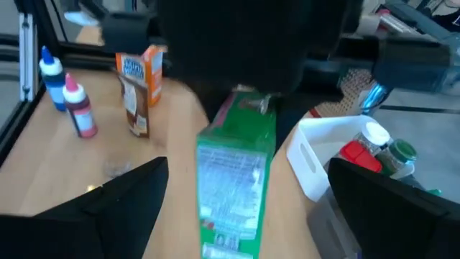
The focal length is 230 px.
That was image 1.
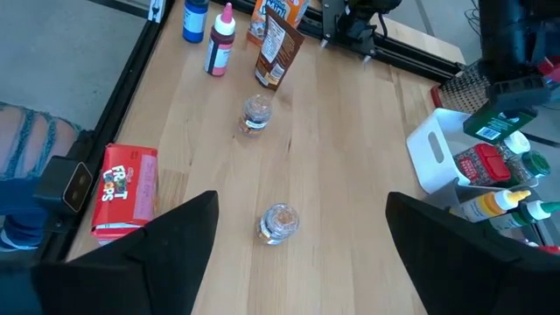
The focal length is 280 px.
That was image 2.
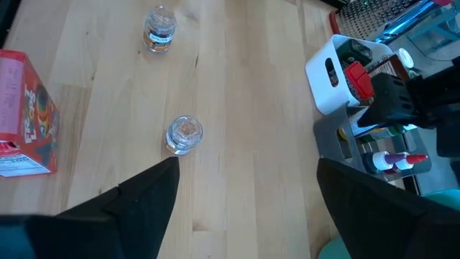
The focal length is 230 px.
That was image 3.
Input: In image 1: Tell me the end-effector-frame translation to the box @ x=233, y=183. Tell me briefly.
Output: It's 0.8 cm left, 1.7 cm down and 1.3 cm forward.
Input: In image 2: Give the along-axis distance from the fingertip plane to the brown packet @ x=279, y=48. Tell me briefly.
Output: Looks like 36.6 cm.
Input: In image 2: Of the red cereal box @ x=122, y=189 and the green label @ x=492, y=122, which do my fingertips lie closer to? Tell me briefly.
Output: The red cereal box sits closer.
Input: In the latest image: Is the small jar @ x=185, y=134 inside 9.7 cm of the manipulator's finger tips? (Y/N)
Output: N
